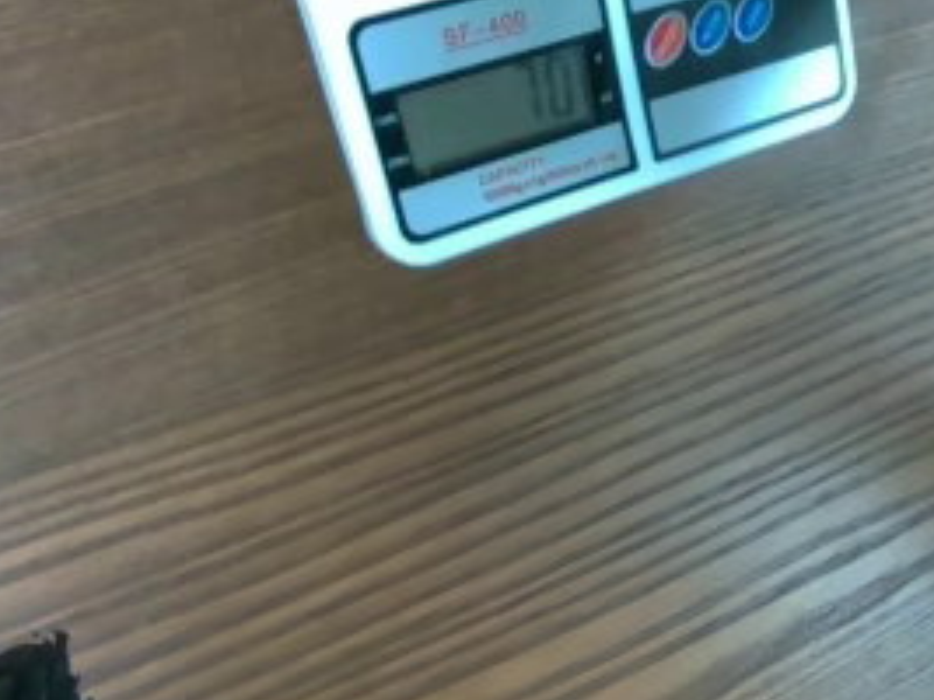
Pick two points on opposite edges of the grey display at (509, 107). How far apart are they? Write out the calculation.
True span ≈ 5.0 cm
Edges: (408, 136), (590, 84)
Apparent span = √((590 − 408)² + (136 − 84)²) = 189 px
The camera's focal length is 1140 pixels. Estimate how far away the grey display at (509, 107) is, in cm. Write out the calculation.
Distance = focal length × true span ÷ apparent span = 1140 × 5.0 ÷ 189 = 30.2 cm
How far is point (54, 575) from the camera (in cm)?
26.8
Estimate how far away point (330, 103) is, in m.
0.268
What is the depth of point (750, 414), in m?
0.353
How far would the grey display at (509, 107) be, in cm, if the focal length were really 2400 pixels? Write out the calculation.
Distance = focal length × true span ÷ apparent span = 2400 × 5.0 ÷ 189 = 63.5 cm
